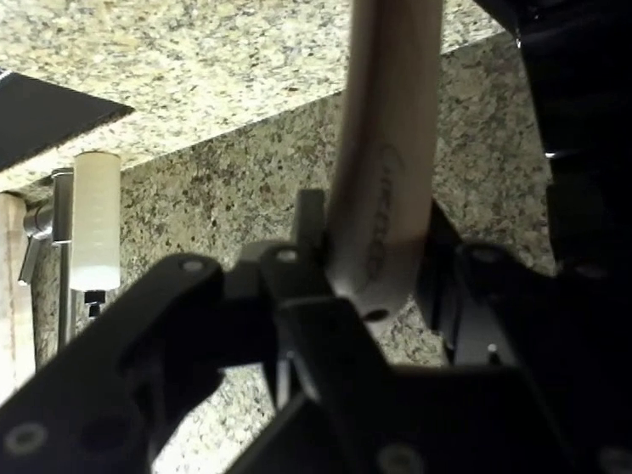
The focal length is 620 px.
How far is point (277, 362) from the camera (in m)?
0.106
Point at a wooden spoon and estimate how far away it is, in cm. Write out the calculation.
Location: (396, 76)
Edges: (347, 85), (437, 91)
Size in the image = sqrt((437 - 347)^2 + (91 - 85)^2) = 90 px
Real size: about 2.0 cm
Depth = focal length * real size / size in the image = 620 * 2.0 / 90 = 13.8 cm
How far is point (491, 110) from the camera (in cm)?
55.9
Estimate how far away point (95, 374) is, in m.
0.092
